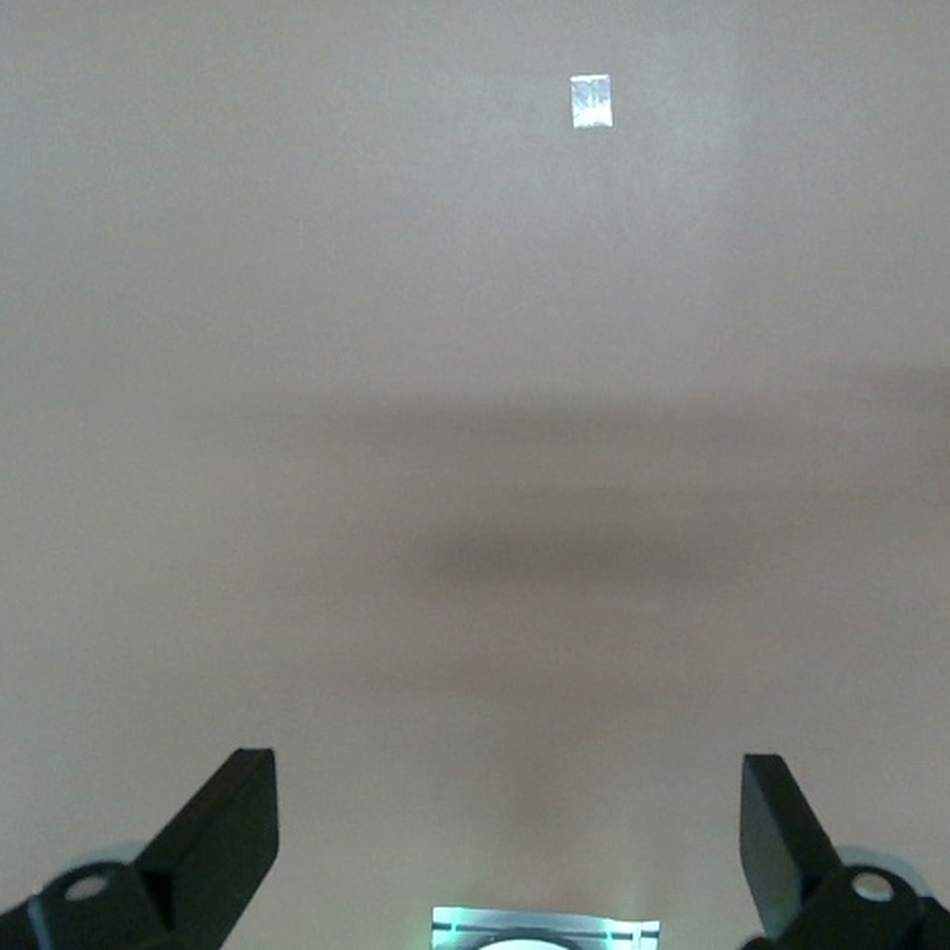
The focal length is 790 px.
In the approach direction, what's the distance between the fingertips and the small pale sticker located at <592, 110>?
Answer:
14.0 inches.
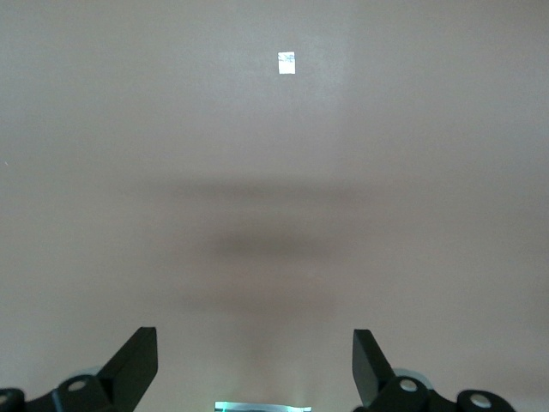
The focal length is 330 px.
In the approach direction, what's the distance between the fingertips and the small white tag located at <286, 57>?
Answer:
13.9 inches.
